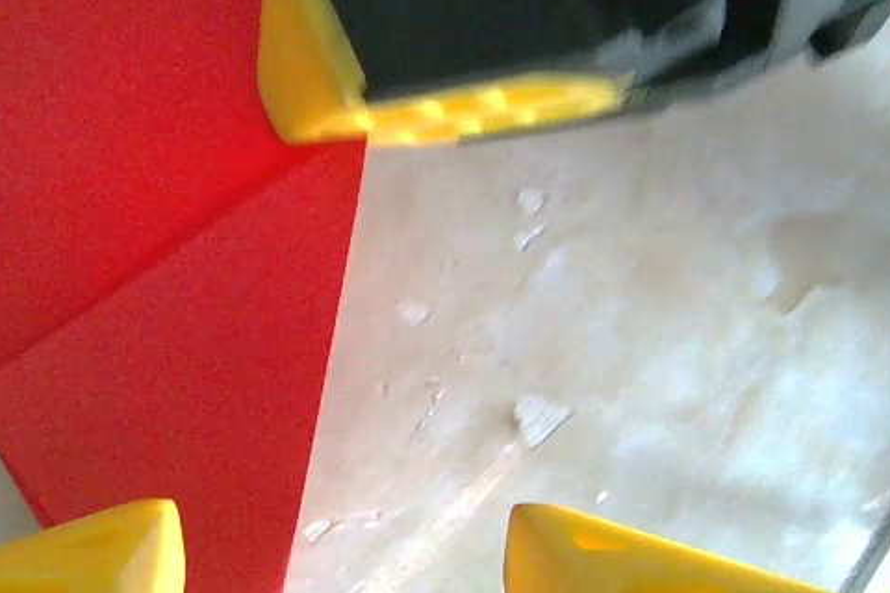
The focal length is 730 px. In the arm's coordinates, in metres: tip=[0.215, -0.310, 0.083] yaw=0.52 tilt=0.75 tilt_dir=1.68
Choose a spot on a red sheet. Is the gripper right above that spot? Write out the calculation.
Red sheet: at (178, 391)
Where the gripper would land: (232, 498)
Error right in the image ≈ -0.013 m
Error up in the image ≈ 0.022 m
Image right, in the arm's axes = (cos(yaw), sin(yaw)) = (cos(0.52), sin(0.52)) = (0.868, 0.497)
Image up, in the arm's axes = (-sin(yaw), cos(yaw)) = (-0.497, 0.868)
Move = error right * image right + error up * image up = -0.013 * (0.868, 0.497) + 0.022 * (-0.497, 0.868) = (-0.022, 0.013) m
New position = tip + move = (0.215, -0.310) + (-0.022, 0.013) = (0.193, -0.297) m
Length of the move = sqrt((-0.022)^2 + 0.013^2) = 0.026 m
Lined up (within 0.02 m)? 0.026 >= 0.02, so no
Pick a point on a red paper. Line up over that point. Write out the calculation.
Red paper: at (6, 25)
Where the gripper would land: (232, 498)
Error right in the image ≈ -0.055 m
Error up in the image ≈ 0.101 m
Image right, in the arm's axes = (cos(yaw), sin(yaw)) = (cos(0.52), sin(0.52)) = (0.868, 0.497)
Image up, in the arm's axes = (-sin(yaw), cos(yaw)) = (-0.497, 0.868)
Move = error right * image right + error up * image up = -0.055 * (0.868, 0.497) + 0.101 * (-0.497, 0.868) = (-0.098, 0.060) m
New position = tip + move = (0.215, -0.310) + (-0.098, 0.060) = (0.117, -0.250) m
Length of the move = sqrt((-0.098)^2 + 0.060^2) = 0.115 m
Already lined up (within 0.02 m)? 0.115 >= 0.02, so no
